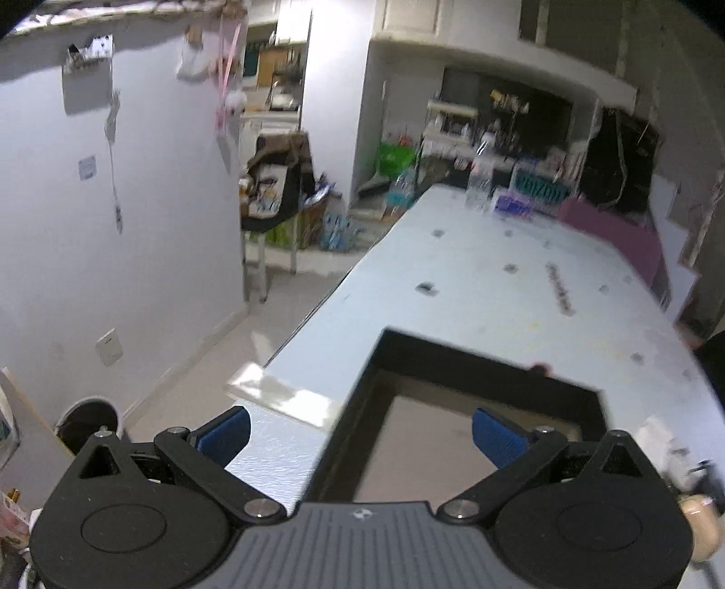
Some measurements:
The distance from the bin at (91, 421) to the pale table at (498, 281) is 1088mm.
Between the bin at (91, 421) and the pale table at (498, 281), the lens is nearest to the pale table.
The distance from the camera to the surface at (258, 74) exceeds that to the black open-topped box at (453, 362) by 1885mm.
